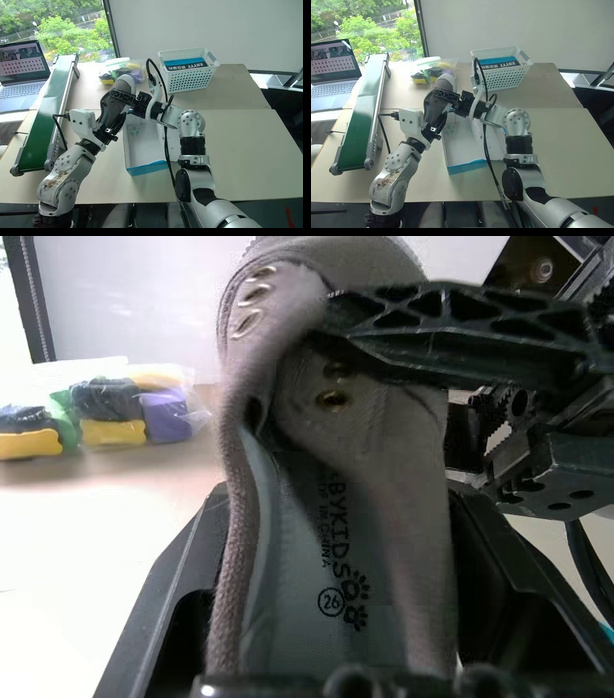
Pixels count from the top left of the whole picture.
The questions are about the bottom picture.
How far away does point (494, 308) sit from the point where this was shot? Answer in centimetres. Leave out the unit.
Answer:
6.7
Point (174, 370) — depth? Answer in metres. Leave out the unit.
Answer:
0.397
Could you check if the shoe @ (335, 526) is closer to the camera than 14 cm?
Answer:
Yes
